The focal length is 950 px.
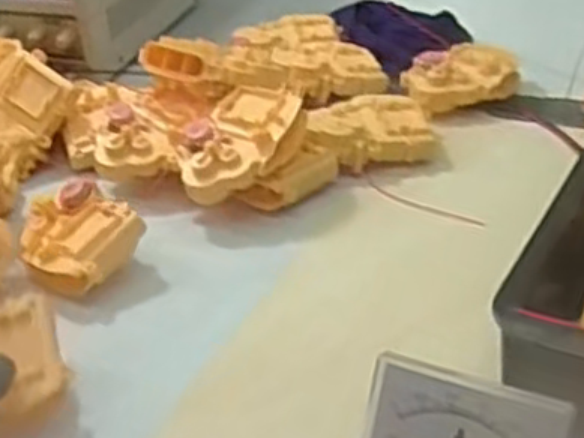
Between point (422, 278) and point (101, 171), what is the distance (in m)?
0.251

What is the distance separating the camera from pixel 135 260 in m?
0.636

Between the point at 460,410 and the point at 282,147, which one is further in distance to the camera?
the point at 282,147

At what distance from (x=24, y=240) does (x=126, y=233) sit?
0.237 feet

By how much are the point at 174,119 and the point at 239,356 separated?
0.225 metres

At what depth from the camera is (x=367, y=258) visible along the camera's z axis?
631mm

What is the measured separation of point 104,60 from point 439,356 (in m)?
0.459

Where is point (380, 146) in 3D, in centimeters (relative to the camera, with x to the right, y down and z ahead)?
(6.4, -5.3, 70.6)

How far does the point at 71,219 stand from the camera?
623 mm

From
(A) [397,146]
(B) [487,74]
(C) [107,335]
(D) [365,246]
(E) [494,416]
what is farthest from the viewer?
(B) [487,74]

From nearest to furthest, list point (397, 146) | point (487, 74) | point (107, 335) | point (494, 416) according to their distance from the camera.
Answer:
point (494, 416) < point (107, 335) < point (397, 146) < point (487, 74)

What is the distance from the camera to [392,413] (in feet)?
1.090

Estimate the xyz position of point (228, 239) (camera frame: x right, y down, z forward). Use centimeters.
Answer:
(-4.4, 1.4, 66.0)

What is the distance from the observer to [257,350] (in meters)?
0.554

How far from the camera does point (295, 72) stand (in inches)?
30.78

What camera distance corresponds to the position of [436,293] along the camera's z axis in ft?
1.950

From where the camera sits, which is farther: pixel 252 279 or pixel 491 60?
pixel 491 60

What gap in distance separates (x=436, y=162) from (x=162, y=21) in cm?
37.2

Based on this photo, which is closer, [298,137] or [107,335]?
[107,335]

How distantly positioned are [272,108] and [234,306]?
0.490 feet

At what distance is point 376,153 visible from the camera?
707 millimetres

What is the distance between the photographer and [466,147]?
0.741 meters

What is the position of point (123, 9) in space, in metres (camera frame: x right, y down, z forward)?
(-0.158, -0.197, 0.883)
